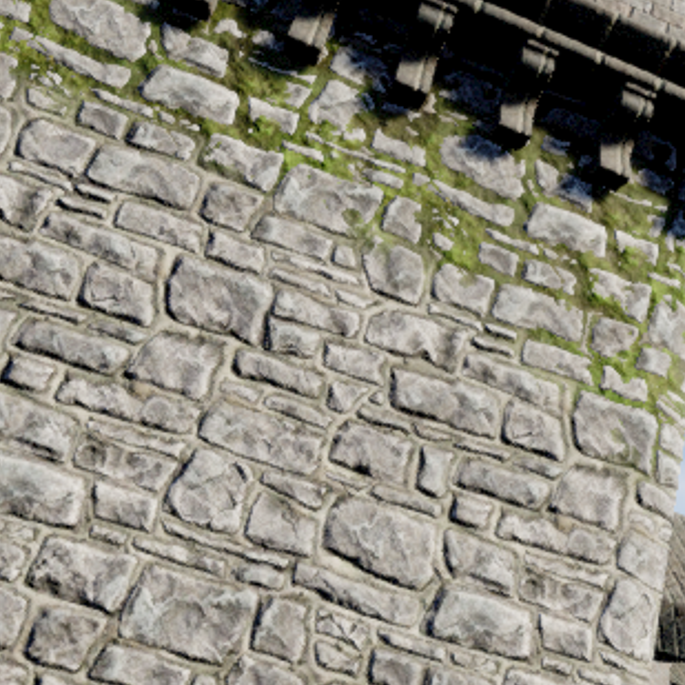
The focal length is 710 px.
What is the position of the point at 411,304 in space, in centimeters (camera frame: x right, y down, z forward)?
(56, -27, 610)

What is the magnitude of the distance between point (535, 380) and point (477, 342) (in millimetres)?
583

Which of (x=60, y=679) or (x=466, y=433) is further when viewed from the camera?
(x=466, y=433)

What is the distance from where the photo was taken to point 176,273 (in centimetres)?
566

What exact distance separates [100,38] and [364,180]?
98.2 inches

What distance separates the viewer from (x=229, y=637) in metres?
4.68

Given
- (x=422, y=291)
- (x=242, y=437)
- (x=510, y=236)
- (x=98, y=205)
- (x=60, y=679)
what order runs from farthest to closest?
(x=510, y=236) → (x=422, y=291) → (x=98, y=205) → (x=242, y=437) → (x=60, y=679)

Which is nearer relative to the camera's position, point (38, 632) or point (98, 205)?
point (38, 632)

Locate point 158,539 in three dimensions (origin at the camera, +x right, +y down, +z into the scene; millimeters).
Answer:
(-1313, 1411, 4819)

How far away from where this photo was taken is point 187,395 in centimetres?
529

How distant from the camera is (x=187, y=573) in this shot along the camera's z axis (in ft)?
15.7

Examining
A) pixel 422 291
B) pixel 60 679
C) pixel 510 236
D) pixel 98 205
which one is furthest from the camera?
pixel 510 236

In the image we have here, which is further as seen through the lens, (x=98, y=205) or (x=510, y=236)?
(x=510, y=236)

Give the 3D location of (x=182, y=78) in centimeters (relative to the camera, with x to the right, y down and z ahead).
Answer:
(-137, -217, 638)

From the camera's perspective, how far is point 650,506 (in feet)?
19.7

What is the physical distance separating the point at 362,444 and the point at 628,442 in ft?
7.69

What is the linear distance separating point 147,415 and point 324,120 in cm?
309

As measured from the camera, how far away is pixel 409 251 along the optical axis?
20.7ft

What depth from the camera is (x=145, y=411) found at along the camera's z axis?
5.16 metres

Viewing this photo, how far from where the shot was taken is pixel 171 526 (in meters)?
4.88

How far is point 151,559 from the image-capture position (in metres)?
4.75

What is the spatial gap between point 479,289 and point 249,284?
6.54ft

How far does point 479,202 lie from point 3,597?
5.06m
